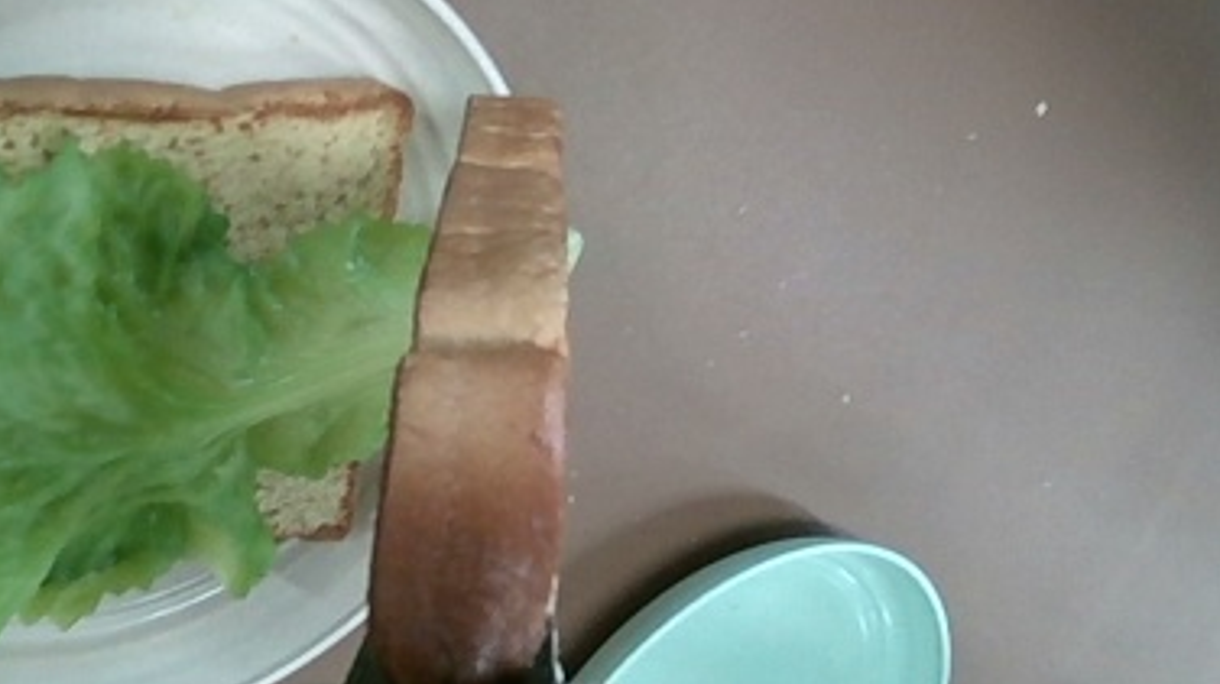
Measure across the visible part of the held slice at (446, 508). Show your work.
Actual span ≈ 1.9 cm
Opposite edges: (382, 501), (562, 522)
Span in pixels = √((562 - 382)² + (522 - 501)²) = 181 px
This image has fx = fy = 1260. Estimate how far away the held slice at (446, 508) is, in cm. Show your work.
Depth = focal length · actual span / span in pixels = 1260 · 1.9 / 181 = 13.2 cm
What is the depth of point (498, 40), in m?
0.316
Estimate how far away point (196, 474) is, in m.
0.251
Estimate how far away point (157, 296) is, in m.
0.245
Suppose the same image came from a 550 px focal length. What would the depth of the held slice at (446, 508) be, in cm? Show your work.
Depth = focal length · actual span / span in pixels = 550 · 1.9 / 181 = 5.8 cm
